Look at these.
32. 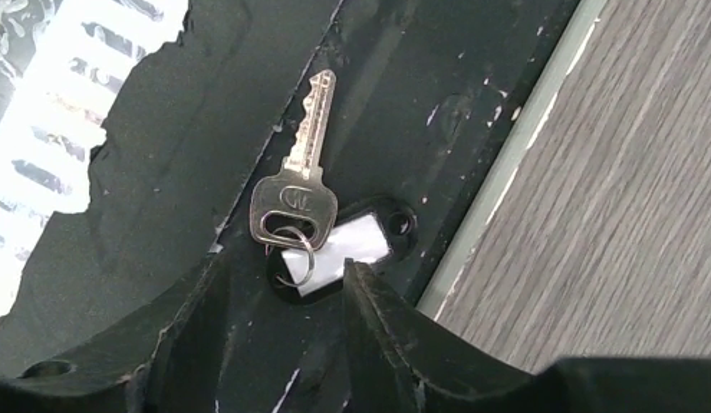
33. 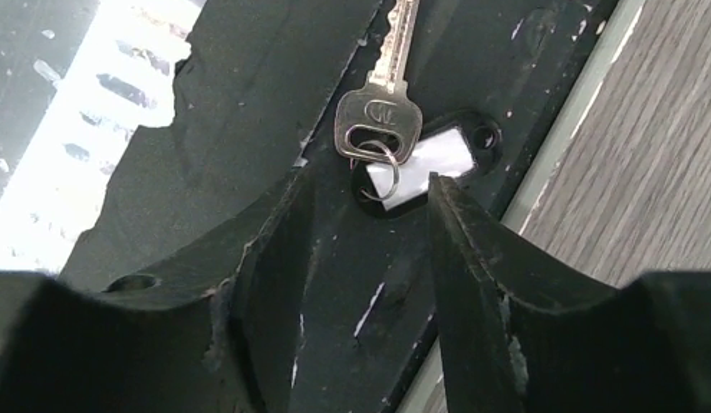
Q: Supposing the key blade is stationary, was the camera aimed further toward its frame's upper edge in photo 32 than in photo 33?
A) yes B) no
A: A)
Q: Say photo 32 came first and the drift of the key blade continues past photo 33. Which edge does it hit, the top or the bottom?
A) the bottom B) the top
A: B)
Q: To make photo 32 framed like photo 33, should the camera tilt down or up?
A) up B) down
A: B)
